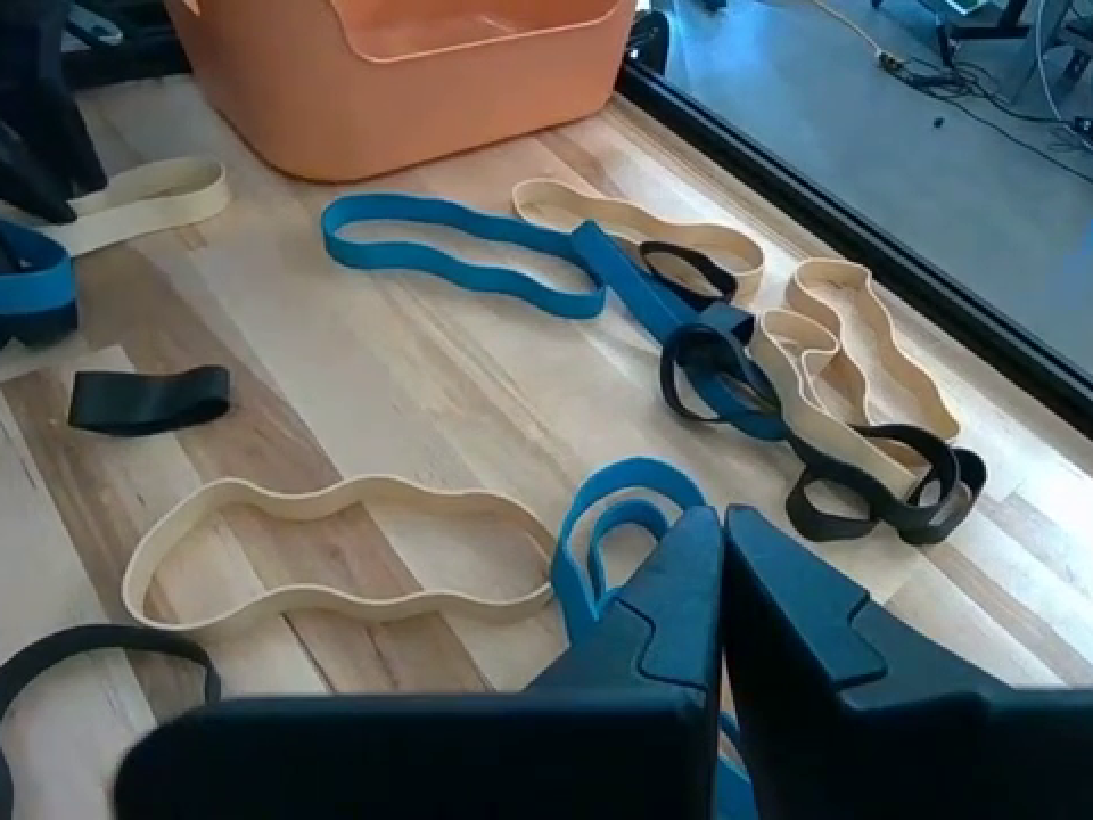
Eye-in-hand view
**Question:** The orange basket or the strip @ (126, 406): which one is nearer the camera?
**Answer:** strip

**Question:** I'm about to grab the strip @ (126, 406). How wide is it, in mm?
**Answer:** 24

